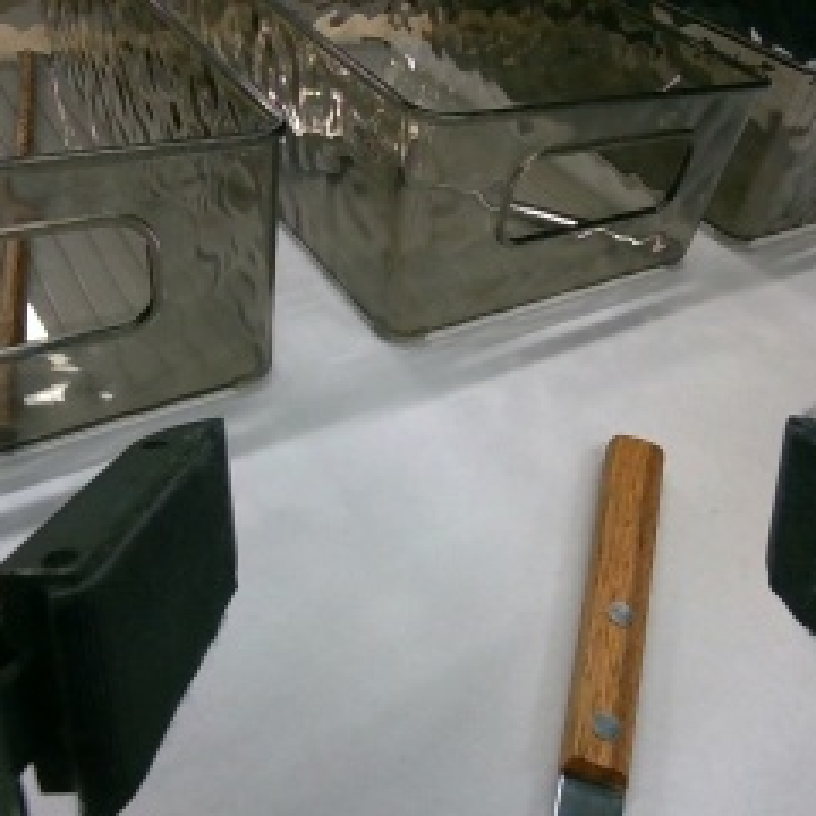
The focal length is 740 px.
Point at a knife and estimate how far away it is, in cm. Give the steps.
Location: (617, 586)
Endpoints: (581, 624), (642, 632)
Size in pixels = sqrt((642 - 581)^2 + (632 - 624)^2) = 62 px
Physical size ≈ 1.4 cm
Distance from the camera = focal length * physical size / size in pixels = 740 * 1.4 / 62 = 16.7 cm
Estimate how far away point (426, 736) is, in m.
0.151
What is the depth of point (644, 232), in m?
0.277
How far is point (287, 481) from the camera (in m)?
0.194
